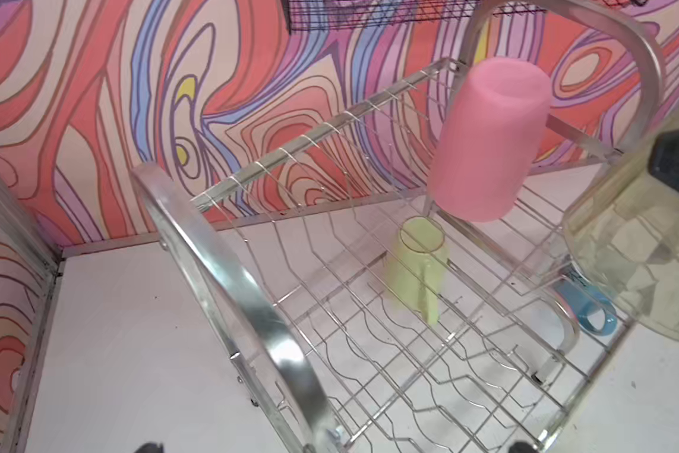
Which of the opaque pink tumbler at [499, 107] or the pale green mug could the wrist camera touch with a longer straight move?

The pale green mug.

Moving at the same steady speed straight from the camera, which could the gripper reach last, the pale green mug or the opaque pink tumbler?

The pale green mug.

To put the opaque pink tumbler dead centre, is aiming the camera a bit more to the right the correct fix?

Yes.

